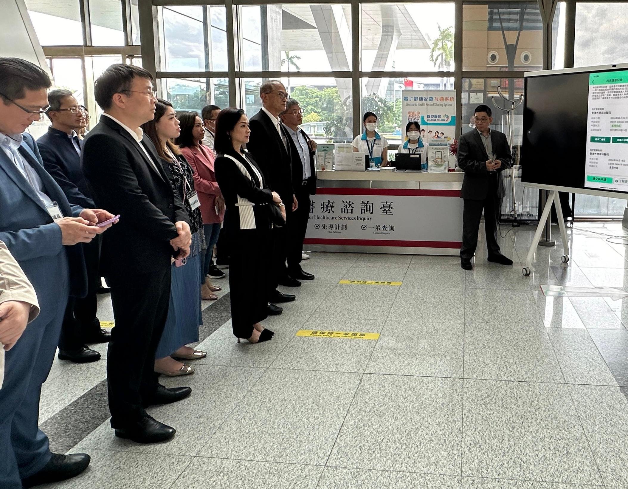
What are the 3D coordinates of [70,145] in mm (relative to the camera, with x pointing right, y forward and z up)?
(-1488, 3775, 612)

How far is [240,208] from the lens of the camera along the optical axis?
3732mm

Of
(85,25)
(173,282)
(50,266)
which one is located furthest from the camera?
(85,25)

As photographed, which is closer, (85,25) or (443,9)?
(443,9)

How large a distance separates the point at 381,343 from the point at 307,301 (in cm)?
115

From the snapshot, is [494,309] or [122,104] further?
[494,309]

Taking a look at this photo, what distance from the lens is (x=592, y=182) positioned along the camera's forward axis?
4.88m

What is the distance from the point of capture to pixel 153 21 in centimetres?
798

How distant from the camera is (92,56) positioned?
448 inches

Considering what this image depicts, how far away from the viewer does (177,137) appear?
4.48m

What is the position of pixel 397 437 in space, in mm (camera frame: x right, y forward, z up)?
(379, 2726, -866)

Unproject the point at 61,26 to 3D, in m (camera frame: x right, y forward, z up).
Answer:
(-4.73, 11.54, 4.12)

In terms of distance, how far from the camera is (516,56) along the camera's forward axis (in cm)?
753

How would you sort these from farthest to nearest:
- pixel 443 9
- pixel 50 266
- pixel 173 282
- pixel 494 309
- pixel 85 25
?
pixel 85 25 > pixel 443 9 > pixel 494 309 > pixel 173 282 > pixel 50 266

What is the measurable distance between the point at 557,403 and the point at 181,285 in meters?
2.12

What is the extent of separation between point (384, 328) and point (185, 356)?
53.7 inches

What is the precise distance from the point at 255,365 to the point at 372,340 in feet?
2.64

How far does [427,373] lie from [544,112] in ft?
9.86

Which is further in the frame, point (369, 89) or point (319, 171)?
point (369, 89)

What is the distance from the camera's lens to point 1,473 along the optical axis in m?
2.14

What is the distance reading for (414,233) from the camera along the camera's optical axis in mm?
6488

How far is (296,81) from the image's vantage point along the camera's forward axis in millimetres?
8009

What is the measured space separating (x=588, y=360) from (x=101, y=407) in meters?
2.73
